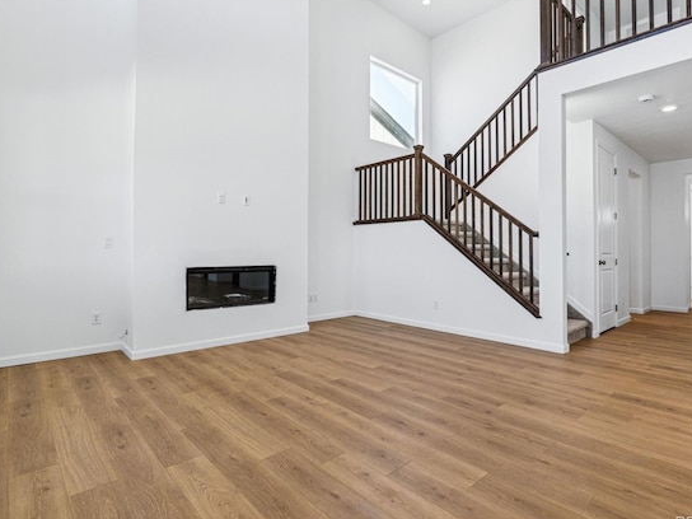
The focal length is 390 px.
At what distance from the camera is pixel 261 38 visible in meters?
4.60

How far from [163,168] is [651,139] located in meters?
6.11

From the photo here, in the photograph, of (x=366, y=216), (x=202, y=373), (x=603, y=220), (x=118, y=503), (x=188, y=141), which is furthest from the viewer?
(x=366, y=216)

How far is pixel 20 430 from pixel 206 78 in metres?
3.49

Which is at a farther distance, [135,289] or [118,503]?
[135,289]

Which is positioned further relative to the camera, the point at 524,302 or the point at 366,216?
the point at 366,216

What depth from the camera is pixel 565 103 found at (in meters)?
3.90

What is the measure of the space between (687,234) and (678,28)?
4830 mm

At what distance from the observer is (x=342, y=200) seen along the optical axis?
20.0 feet

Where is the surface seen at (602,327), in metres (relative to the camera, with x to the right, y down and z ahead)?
(3.15, 0.84, 4.79)

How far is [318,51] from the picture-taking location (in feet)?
19.3

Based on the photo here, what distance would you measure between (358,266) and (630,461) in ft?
14.8

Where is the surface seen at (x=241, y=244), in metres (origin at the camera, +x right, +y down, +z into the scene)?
(-1.18, -0.16, 4.44)

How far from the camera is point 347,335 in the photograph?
4736 mm

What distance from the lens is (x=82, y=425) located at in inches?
90.4

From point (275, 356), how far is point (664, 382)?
10.6ft

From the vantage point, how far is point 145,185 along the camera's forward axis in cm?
380

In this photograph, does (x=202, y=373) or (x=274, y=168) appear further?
(x=274, y=168)

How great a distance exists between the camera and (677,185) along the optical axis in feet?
21.5

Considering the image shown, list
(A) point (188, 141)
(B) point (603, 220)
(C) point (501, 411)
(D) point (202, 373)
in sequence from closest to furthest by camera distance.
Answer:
(C) point (501, 411), (D) point (202, 373), (A) point (188, 141), (B) point (603, 220)

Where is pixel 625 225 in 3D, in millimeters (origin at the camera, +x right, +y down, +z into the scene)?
(4075, -492, 5694)

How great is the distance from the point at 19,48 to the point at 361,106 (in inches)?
170

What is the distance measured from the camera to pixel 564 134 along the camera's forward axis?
384 cm
